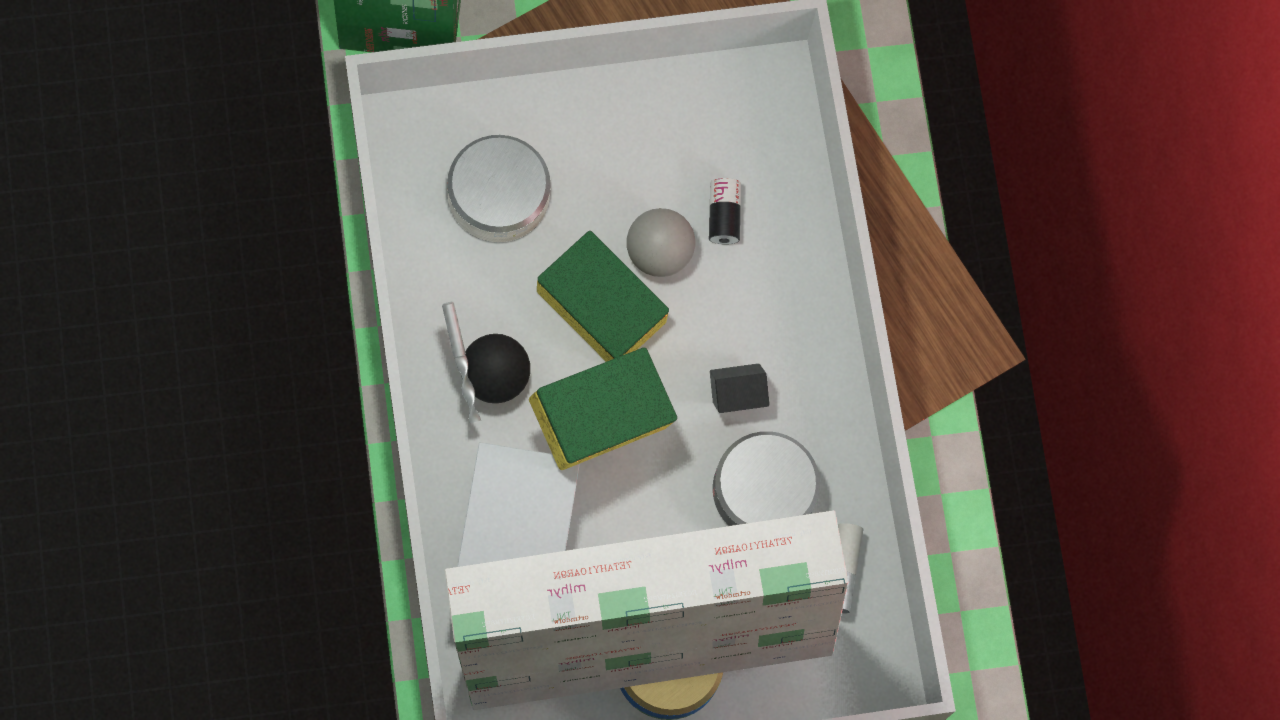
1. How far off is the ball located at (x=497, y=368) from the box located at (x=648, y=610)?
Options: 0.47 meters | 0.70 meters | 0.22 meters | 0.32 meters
0.32 meters
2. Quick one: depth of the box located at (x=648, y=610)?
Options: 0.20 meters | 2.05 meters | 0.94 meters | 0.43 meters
2.05 meters
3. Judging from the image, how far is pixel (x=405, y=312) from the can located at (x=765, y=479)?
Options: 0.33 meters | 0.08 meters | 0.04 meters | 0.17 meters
0.33 meters
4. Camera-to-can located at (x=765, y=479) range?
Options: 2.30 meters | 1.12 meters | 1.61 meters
2.30 meters
